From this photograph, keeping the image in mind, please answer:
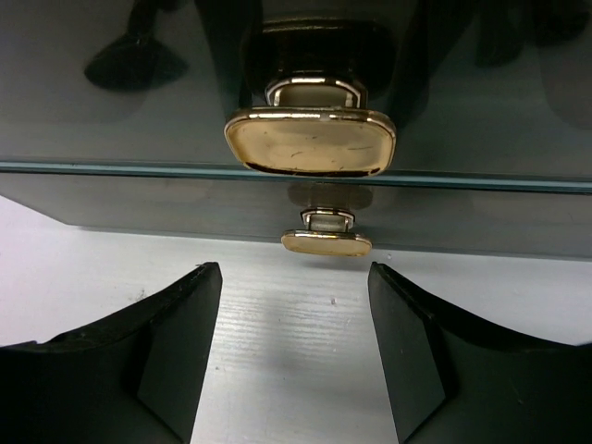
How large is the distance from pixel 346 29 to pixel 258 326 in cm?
16.2

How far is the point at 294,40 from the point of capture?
71 mm

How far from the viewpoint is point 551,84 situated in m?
0.076

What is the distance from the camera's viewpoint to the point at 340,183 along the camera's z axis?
12.7cm

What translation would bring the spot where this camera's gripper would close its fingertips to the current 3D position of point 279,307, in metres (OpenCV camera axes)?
(-0.007, 0.027, 0.050)

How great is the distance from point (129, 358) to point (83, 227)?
0.628 ft

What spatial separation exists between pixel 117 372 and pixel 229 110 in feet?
0.216

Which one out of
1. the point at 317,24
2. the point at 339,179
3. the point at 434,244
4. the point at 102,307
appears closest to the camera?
the point at 317,24

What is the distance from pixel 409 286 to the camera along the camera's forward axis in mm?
112

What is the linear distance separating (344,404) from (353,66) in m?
0.161

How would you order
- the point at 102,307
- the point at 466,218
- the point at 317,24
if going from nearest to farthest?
the point at 317,24, the point at 466,218, the point at 102,307

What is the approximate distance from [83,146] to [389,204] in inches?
4.44

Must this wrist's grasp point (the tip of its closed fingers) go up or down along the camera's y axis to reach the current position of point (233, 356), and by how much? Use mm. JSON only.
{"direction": "down", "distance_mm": 52}

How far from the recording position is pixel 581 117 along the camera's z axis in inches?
3.34

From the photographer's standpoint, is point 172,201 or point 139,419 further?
point 172,201

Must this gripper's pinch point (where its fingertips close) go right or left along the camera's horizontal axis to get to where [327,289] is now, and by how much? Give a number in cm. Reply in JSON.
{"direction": "right", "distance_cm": 1.9}

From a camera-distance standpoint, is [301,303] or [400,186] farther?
[301,303]

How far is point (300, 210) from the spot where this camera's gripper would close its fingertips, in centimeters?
2.7

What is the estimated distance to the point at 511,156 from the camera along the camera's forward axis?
10.3 centimetres

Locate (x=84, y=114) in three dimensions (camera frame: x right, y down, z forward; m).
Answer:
(-0.060, -0.031, 0.104)

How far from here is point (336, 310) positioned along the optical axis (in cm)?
19.5

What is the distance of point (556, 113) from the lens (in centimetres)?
8.4

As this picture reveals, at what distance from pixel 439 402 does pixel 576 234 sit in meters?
0.122

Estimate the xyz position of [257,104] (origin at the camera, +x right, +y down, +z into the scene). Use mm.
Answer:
(-9, -29, 91)

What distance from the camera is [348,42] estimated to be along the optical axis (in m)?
0.070

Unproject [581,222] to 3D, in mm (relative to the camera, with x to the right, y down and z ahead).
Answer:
(112, 1, 139)

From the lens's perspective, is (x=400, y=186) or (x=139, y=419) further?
(x=400, y=186)
